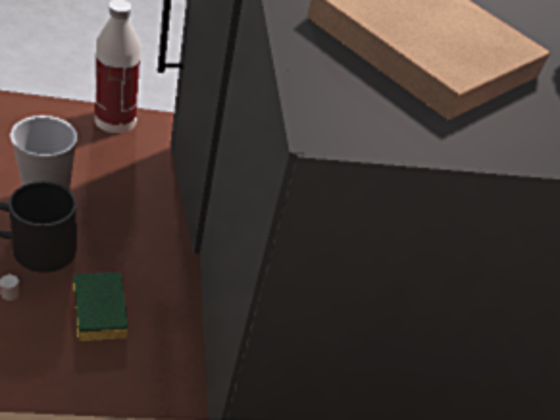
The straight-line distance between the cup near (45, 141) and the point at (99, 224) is 13.0 centimetres.
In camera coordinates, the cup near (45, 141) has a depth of 102.5 centimetres.
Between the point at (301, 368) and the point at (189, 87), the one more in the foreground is the point at (301, 368).
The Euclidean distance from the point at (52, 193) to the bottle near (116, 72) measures 23.5 centimetres.
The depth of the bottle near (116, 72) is 111.3 centimetres.
